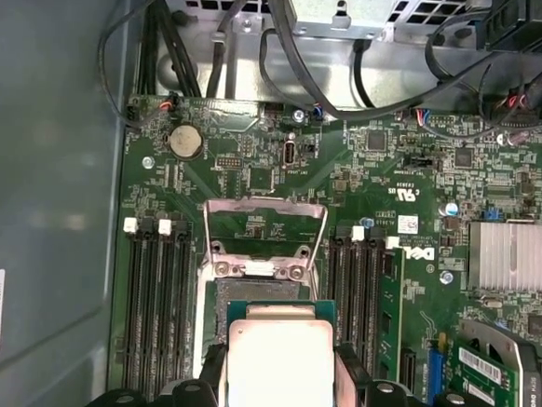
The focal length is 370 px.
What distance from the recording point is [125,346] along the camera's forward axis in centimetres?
22.3

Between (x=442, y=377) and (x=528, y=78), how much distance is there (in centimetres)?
19.8

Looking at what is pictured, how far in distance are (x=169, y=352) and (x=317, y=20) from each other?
202mm

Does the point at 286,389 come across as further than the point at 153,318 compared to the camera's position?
No

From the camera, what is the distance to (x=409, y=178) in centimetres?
24.2

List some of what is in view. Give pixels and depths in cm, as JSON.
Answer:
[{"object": "round coin battery", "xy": [185, 141], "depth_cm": 22.9}, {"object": "finned silver heatsink", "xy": [508, 254], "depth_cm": 23.2}, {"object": "green motherboard", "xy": [409, 162], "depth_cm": 23.9}, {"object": "open socket", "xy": [263, 287], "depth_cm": 23.0}, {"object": "chip", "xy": [279, 369], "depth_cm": 14.7}]

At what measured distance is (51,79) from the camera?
14.9 centimetres

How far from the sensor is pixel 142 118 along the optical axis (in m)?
0.234

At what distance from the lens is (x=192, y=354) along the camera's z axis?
22.7cm

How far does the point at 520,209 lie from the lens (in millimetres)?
245

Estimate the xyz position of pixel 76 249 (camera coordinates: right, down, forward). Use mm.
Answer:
(-98, 23, 183)

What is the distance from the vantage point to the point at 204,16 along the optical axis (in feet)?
0.835

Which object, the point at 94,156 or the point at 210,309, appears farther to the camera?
the point at 210,309

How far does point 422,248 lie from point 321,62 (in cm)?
14.2

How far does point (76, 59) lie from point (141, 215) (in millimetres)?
98

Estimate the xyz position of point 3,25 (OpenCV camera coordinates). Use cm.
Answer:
(-8.7, -5.8, 11.6)

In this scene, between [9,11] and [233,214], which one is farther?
[233,214]

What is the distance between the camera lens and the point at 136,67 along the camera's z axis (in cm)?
24.6
